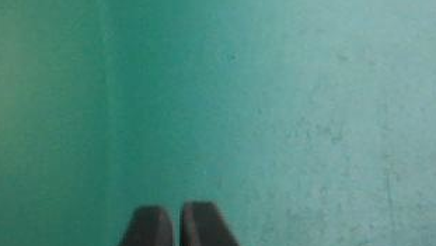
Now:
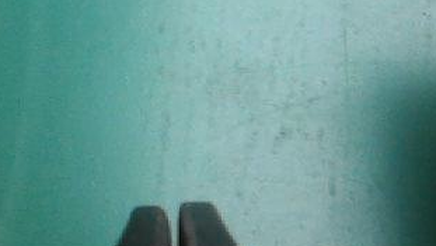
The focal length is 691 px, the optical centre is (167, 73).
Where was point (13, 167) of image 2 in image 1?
out of view
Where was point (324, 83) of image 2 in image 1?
[371, 227]
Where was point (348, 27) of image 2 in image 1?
[389, 175]
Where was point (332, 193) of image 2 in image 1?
out of view
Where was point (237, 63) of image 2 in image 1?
[289, 212]
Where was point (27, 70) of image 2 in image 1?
[104, 225]
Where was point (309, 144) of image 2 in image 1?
out of view
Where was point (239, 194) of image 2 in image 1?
out of view
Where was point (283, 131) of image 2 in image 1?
out of view
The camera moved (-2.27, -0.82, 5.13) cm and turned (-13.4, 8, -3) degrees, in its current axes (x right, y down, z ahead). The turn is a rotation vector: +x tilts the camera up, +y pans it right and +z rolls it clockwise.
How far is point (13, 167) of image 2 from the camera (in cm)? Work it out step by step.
Match in image 1: out of view, so can't triangulate
Estimated depth ≈ 30.0 cm
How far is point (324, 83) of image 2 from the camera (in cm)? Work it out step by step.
Match in image 1: (371, 227)
Lens distortion: small
Corrected for the turn = (371, 227) rotated by (13.4, -8, 3) degrees = (262, 68)
Disparity in x = 262 − 324 = -62 px
Pixels from centre = 262 − 167 = 95 px
Depth = (focal length × move right − pixels from centre × move ahead) / disparity = (691 × (-2.27) − 95 × 5.13) / (-62) = (-1568.57 − 487.35) / (-62) = -2055.92 / (-62) = 33.2 cm
